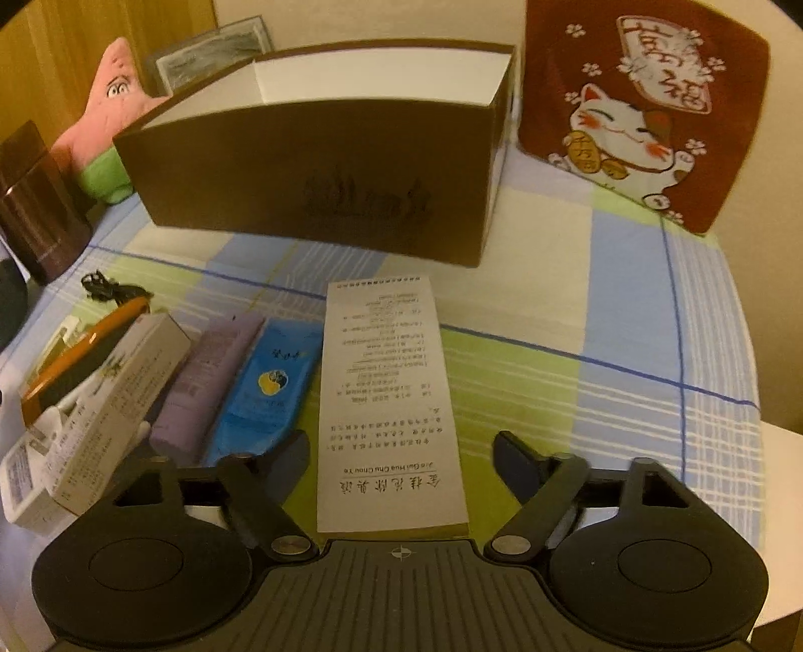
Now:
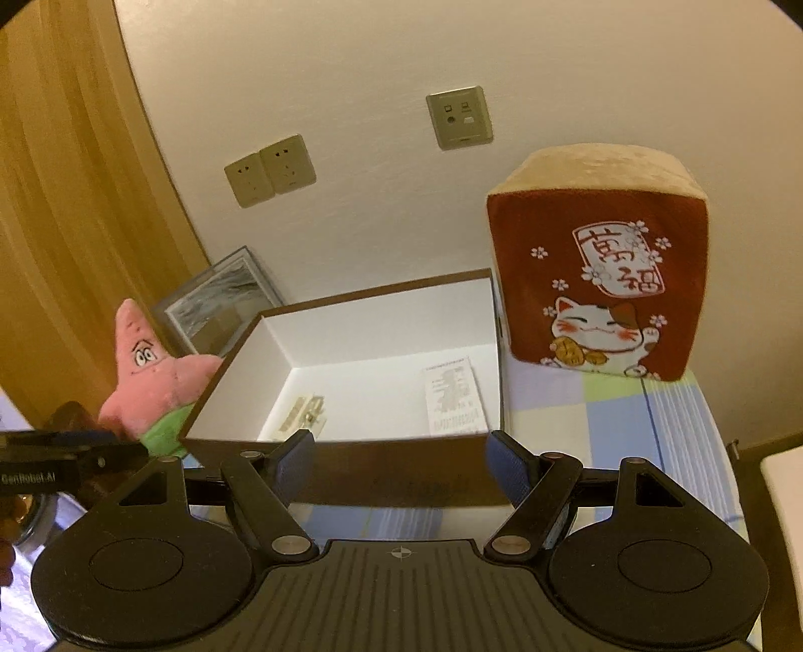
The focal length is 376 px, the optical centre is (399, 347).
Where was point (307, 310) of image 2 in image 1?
[303, 55]
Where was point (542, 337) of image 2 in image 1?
[557, 125]
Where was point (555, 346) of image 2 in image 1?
[569, 140]
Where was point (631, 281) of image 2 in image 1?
[674, 89]
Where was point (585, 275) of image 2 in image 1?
[623, 66]
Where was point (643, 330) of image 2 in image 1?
[676, 152]
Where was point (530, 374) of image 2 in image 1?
[533, 166]
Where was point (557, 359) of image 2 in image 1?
[568, 159]
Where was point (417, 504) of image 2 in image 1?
[355, 239]
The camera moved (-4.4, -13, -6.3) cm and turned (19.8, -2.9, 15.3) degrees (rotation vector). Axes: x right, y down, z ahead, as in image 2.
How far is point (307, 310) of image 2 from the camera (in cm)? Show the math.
In image 1: (303, 55)
Lens distortion: too large to triangulate
Depth ≈ 51.8 cm
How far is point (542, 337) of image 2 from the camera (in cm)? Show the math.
In image 1: (557, 125)
Lens distortion: too large to triangulate
Depth ≈ 42.1 cm
